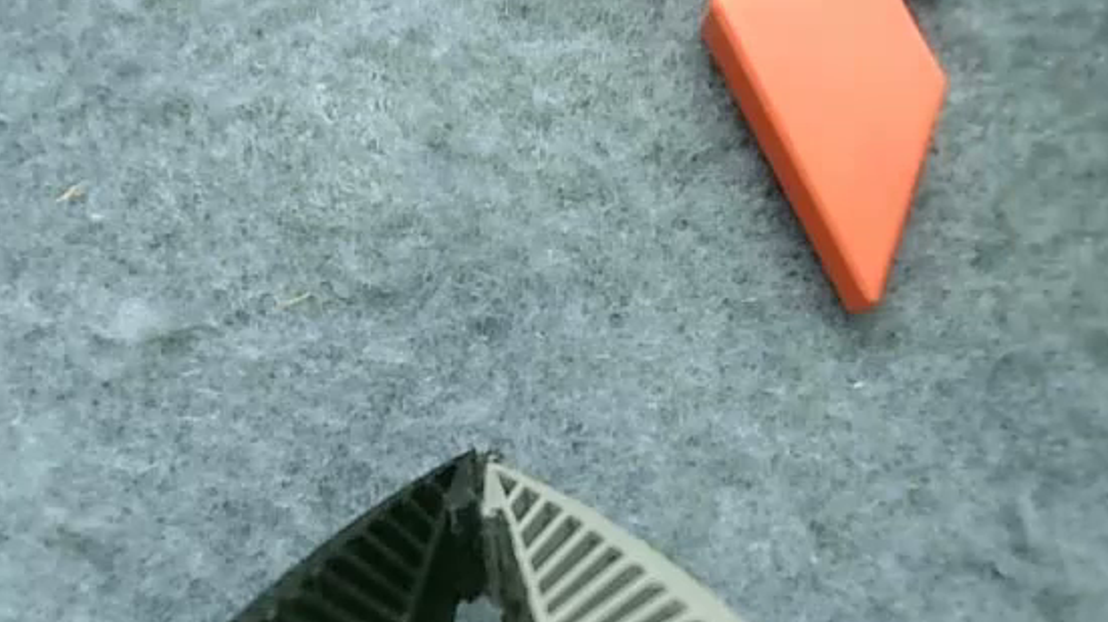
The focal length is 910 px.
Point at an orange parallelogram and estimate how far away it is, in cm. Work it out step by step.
Pixel: (826, 95)
Edge pixels: (747, 120), (920, 29)
Size in pixels = √((920 - 747)² + (120 - 29)²) = 195 px
True size ≈ 2.7 cm
Depth = focal length · true size / size in pixels = 910 · 2.7 / 195 = 12.6 cm
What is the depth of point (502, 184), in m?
0.137
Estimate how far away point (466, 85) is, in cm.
13.9
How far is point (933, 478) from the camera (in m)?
0.129
